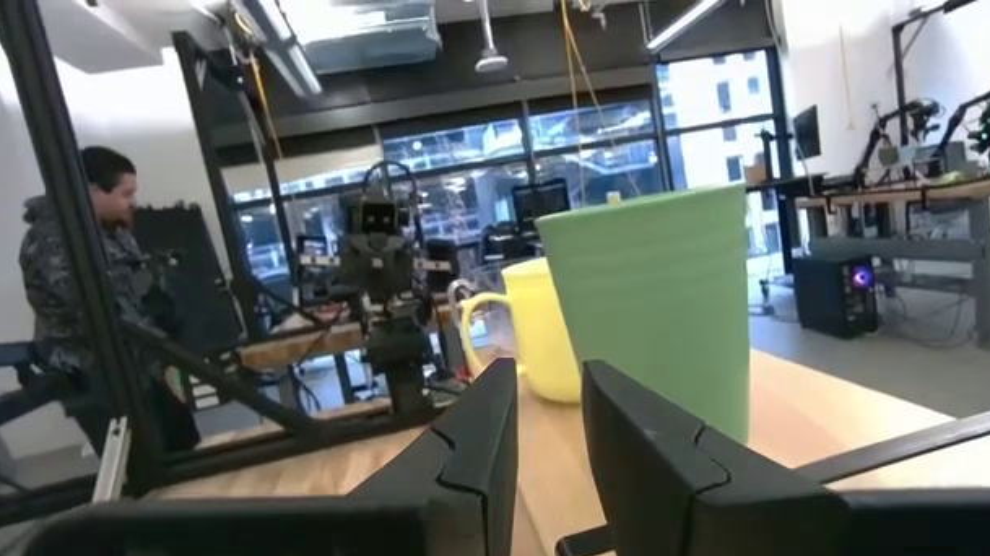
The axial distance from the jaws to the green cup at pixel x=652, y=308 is 8.1 cm.
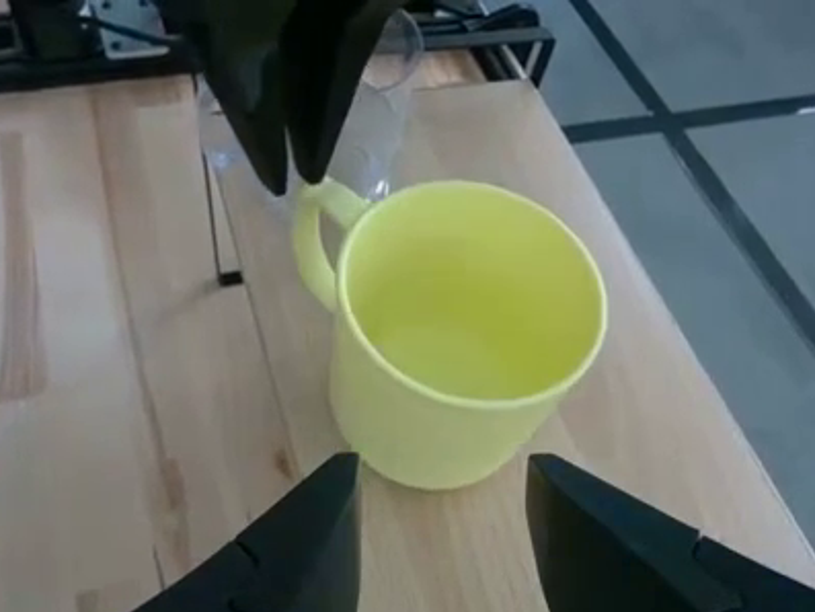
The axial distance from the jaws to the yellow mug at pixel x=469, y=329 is 16.4 cm.
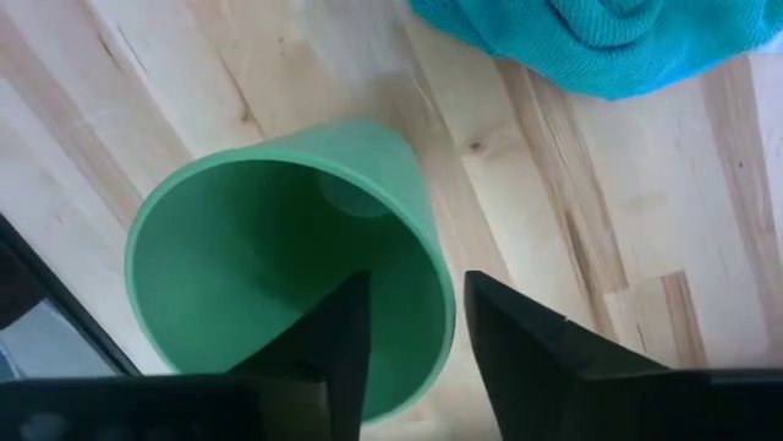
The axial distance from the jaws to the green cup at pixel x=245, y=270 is 3.8 cm.
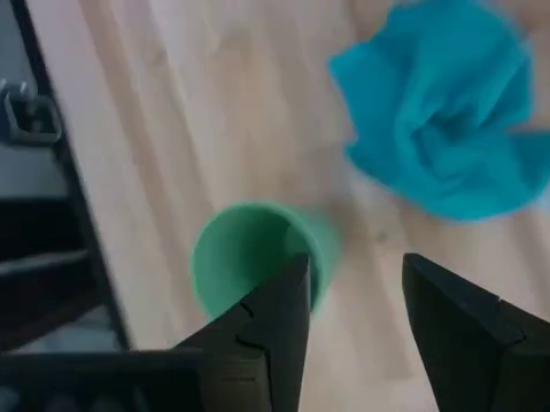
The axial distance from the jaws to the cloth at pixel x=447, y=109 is 18.0 cm.
